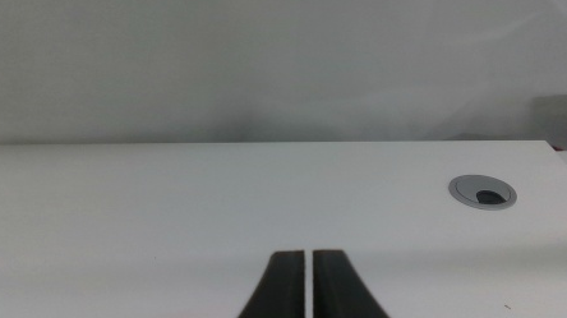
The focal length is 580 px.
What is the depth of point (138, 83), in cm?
57.2
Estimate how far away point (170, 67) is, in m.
0.569
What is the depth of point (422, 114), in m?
0.638
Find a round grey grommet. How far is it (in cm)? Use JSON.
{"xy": [478, 190], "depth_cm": 51.6}
